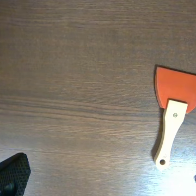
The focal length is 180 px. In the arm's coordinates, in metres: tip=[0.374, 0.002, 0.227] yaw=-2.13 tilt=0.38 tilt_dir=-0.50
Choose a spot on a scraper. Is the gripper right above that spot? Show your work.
Scraper: pixel (176, 109)
Spot straight below the gripper: (115, 110)
Error right in the picture ≈ 0.109 m
Error up in the picture ≈ 0.005 m
Picture right, in the arm's axes = (cos(yaw), sin(yaw)) = (cos(-2.13), sin(-2.13)) = (-0.531, -0.848)
Picture up, in the arm's axes = (-sin(yaw), cos(yaw)) = (0.848, -0.531)
Move = error right * picture right + error up * picture up = 0.109 * (-0.531, -0.848) + 0.005 * (0.848, -0.531) = (-0.054, -0.095) m
Target = tip + move = (0.374, 0.002) + (-0.054, -0.095) = (0.320, -0.093) m
Distance to move = sqrt((-0.054)^2 + (-0.095)^2) = 0.109 m
Lined up (within 0.02 m)? 0.109 >= 0.02, so no
